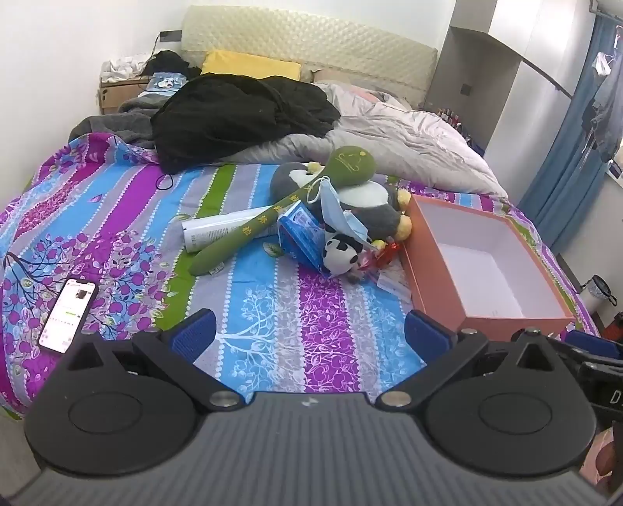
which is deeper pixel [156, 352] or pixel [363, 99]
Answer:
Pixel [363, 99]
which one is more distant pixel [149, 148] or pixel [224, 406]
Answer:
Pixel [149, 148]
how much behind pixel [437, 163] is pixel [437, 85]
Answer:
34.9 inches
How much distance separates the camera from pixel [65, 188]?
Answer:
22.4 inches
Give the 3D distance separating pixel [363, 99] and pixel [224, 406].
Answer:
57.5 inches
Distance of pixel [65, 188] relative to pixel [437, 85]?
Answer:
93.6 inches
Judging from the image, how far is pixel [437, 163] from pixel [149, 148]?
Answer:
39.3 inches
